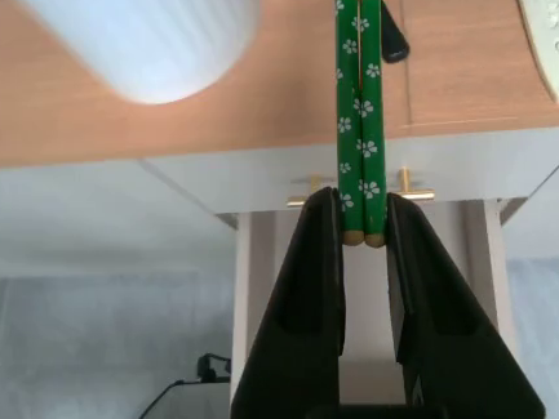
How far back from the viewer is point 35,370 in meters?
1.16

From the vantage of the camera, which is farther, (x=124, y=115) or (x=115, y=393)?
(x=115, y=393)

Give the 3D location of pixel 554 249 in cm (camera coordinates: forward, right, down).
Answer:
(68.8, 48.0, 7.0)

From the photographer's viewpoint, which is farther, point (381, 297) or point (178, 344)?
point (178, 344)

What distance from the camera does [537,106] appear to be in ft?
0.96

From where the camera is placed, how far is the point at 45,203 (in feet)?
1.48

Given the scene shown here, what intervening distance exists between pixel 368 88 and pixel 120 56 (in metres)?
0.19

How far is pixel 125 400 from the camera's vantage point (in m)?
1.07

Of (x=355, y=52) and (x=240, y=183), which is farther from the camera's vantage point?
(x=240, y=183)

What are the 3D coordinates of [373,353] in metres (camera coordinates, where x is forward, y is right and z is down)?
(0.643, 0.147, 0.225)

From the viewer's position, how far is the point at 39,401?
113.1 centimetres

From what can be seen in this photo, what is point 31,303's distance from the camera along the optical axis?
1213mm

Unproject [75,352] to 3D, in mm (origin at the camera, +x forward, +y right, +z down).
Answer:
(1144, -514, 367)

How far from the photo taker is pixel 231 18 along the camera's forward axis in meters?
0.31

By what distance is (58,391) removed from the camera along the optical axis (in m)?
1.13

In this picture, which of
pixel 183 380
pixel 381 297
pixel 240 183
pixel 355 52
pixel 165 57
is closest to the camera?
pixel 355 52

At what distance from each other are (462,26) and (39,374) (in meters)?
1.25

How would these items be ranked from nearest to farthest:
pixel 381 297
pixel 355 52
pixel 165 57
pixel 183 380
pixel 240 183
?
1. pixel 355 52
2. pixel 165 57
3. pixel 240 183
4. pixel 381 297
5. pixel 183 380

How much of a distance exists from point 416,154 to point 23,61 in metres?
0.36

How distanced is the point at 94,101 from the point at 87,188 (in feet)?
0.27

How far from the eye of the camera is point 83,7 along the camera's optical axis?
0.767 feet

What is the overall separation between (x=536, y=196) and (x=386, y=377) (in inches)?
13.93

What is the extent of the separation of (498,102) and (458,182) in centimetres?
10.2
